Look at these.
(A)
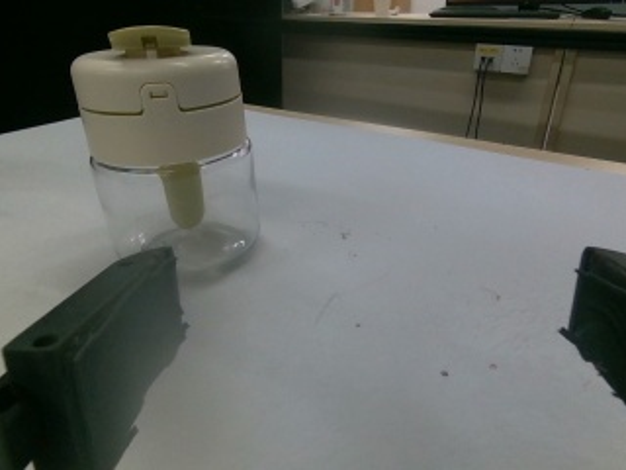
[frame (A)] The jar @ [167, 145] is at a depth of 203 mm.
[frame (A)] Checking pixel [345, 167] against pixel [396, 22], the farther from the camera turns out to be pixel [396, 22].
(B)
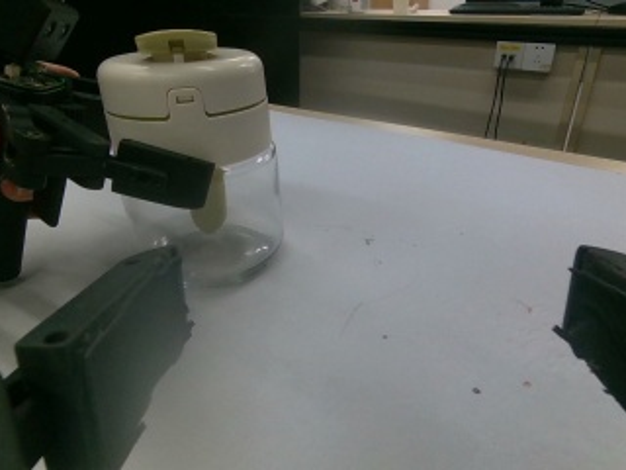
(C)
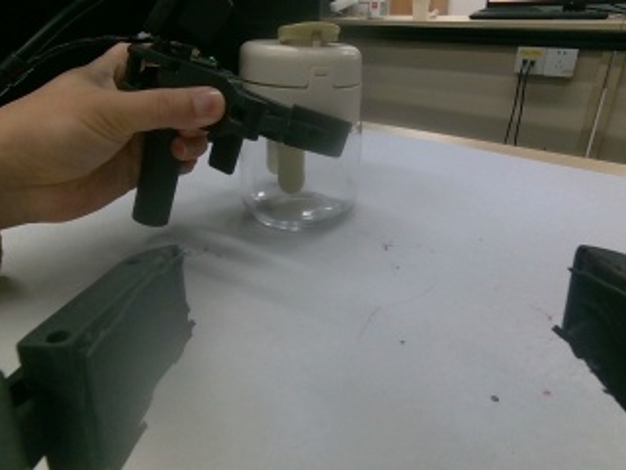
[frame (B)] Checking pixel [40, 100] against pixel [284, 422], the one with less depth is pixel [284, 422].
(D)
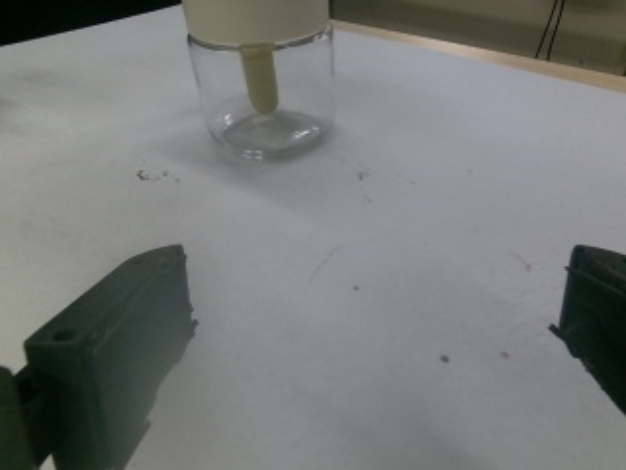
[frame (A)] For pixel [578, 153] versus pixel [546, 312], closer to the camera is pixel [546, 312].
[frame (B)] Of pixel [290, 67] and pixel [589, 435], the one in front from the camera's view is pixel [589, 435].
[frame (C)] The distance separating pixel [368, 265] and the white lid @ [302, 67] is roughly 122 mm.
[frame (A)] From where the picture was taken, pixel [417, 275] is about 240 mm away.
